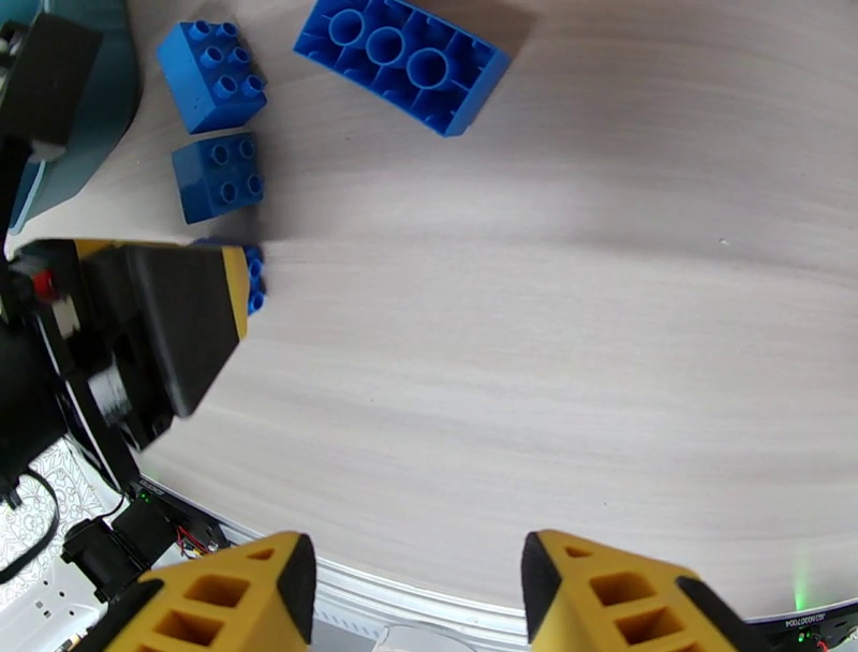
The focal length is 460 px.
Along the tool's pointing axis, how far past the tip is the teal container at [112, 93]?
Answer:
About 13.8 cm.
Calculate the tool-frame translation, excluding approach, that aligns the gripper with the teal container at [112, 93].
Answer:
Left by 16.1 cm and up by 11.9 cm.
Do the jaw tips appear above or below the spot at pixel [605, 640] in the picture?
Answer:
Above.
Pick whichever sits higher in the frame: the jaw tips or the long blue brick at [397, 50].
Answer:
The long blue brick at [397, 50].
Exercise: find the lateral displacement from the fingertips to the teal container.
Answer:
Left by 16.1 cm.
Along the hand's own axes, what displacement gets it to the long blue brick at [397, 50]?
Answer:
Left by 1.1 cm, up by 10.7 cm and forward by 9.1 cm.
